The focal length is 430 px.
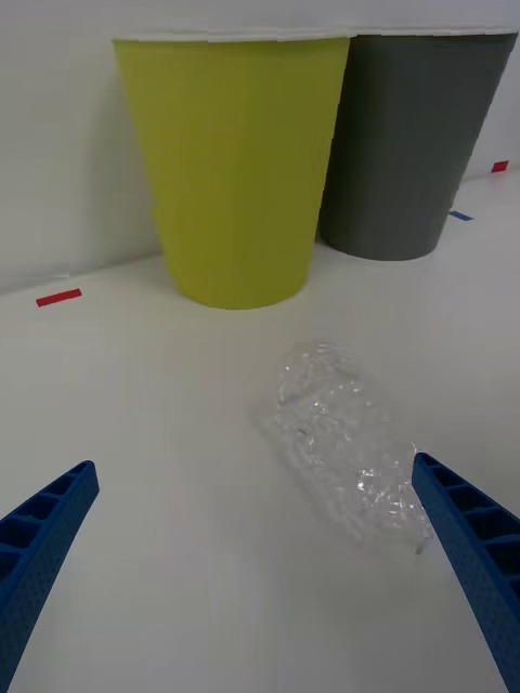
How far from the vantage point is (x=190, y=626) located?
0.681 feet

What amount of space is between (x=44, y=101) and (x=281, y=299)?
0.975ft

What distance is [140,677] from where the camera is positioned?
0.626 feet

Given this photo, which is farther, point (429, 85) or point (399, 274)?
point (399, 274)

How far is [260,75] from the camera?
298 mm

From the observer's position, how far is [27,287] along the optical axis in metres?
0.480

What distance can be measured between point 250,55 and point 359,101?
7.01 inches

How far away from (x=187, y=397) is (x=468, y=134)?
0.393 metres

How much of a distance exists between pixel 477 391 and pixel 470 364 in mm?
35

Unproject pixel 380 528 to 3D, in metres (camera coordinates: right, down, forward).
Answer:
(0.071, 0.104, 0.245)

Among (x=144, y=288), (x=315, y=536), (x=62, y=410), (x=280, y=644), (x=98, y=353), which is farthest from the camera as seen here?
(x=144, y=288)

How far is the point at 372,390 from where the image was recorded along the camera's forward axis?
339 millimetres

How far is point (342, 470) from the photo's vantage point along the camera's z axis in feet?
0.908

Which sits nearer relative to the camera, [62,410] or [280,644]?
[280,644]

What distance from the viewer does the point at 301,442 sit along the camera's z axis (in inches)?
11.74

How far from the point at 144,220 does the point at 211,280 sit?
0.510ft

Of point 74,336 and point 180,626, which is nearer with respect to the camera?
point 180,626

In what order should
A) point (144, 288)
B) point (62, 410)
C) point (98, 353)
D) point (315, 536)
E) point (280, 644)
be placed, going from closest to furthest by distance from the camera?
point (280, 644) → point (315, 536) → point (62, 410) → point (98, 353) → point (144, 288)

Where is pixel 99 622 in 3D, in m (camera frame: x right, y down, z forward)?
(-0.079, 0.135, 0.209)

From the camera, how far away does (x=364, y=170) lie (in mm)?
465

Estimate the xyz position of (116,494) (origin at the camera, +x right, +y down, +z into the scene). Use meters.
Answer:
(-0.089, 0.092, 0.267)

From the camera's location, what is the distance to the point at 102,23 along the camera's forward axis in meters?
0.392

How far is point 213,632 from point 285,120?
1.117 feet
